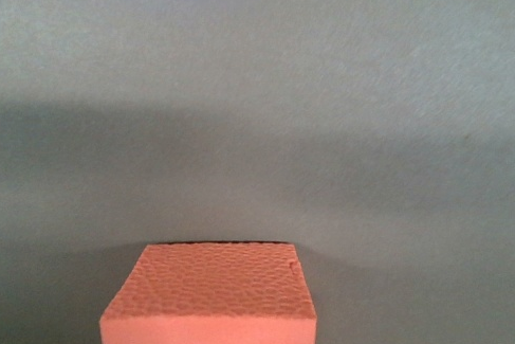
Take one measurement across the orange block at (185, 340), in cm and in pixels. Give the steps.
Physical size ≈ 6.0 cm
Edges: (103, 340), (314, 340)
Size in the image = 314 - 103 = 211 px
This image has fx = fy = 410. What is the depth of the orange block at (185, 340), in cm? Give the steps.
Depth = focal length · physical size / size in the image = 410 · 6.0 / 211 = 11.7 cm
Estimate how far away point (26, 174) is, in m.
0.167
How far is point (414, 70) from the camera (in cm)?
15.9
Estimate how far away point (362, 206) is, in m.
0.170
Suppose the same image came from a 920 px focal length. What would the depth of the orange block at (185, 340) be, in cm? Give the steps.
Depth = focal length · physical size / size in the image = 920 · 6.0 / 211 = 26.2 cm
